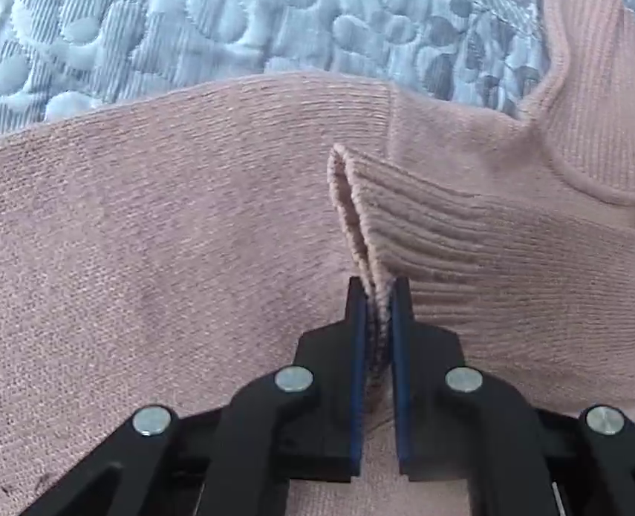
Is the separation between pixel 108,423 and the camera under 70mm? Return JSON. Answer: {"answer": false}
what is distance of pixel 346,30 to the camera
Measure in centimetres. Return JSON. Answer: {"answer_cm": 18.0}
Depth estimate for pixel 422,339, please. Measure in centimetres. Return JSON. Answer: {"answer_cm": 10.3}
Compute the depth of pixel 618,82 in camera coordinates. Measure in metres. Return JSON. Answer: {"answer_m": 0.252}
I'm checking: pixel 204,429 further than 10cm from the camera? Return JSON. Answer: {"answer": false}
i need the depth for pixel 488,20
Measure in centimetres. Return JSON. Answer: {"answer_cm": 21.4}
